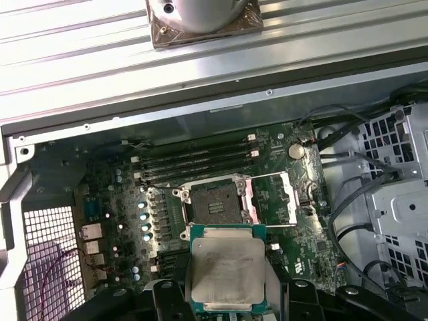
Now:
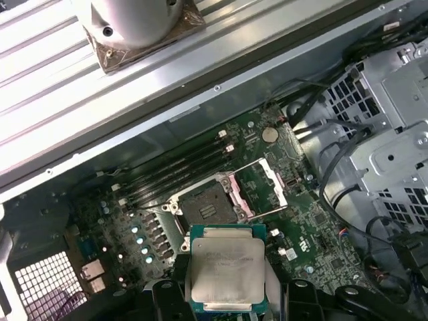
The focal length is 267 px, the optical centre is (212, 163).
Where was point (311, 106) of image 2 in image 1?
[343, 135]
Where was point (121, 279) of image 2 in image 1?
[115, 249]
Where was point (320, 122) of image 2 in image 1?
[348, 153]
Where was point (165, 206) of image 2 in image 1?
[176, 191]
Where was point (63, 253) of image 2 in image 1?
[69, 208]
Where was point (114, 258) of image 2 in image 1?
[113, 226]
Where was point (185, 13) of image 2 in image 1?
[246, 11]
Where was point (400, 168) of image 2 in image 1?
[418, 219]
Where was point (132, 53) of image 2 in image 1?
[185, 35]
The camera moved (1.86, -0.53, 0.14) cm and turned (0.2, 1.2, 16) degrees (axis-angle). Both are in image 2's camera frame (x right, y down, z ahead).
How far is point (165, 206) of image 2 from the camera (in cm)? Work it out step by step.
In image 1: (176, 191)
Lens distortion: small
With the camera's turn undone = (176, 191) rotated by (-0.2, -1.2, -16) degrees = (180, 202)
Shift in x = 180 - 165 = 15 px
Pixels from centre = 180 - 212 = -32 px
Depth = (focal length * move right - pixels from centre * move ahead) / shift = (267 * 1.86 - (-32) * 0.14) / 15 = (496.62 - (-4.48)) / 15 = 501.1 / 15 = 33.4 cm
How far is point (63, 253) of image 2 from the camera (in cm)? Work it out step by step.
In image 1: (69, 208)
Lens distortion: small
With the camera's turn undone = (69, 208) rotated by (-0.2, -1.2, -16) degrees = (80, 248)
Shift in x = 80 - 63 = 17 px
Pixels from centre = 80 - 212 = -132 px
Depth = (focal length * move right - pixels from centre * move ahead) / shift = (267 * 1.86 - (-132) * 0.14) / 17 = (496.62 - (-18.48)) / 17 = 515.1 / 17 = 30.3 cm
